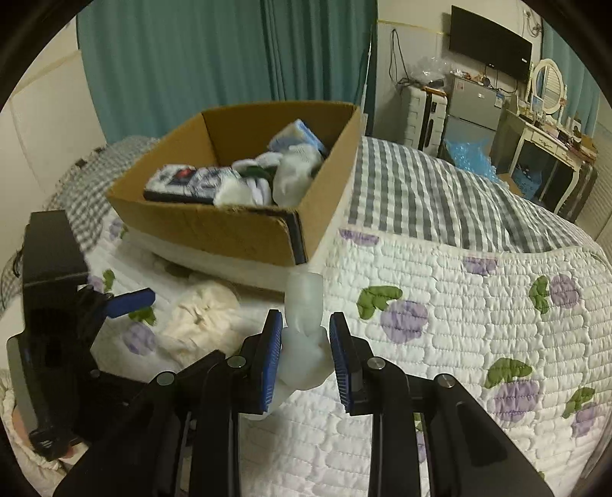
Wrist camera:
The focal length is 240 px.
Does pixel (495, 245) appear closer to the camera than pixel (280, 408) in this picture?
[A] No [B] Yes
A
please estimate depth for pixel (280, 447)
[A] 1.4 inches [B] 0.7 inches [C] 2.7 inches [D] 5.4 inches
D
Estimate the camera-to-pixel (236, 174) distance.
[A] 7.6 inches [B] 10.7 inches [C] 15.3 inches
A
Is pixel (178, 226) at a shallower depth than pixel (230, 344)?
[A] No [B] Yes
B
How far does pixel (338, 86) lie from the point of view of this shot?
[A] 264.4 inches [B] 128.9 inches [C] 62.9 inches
C
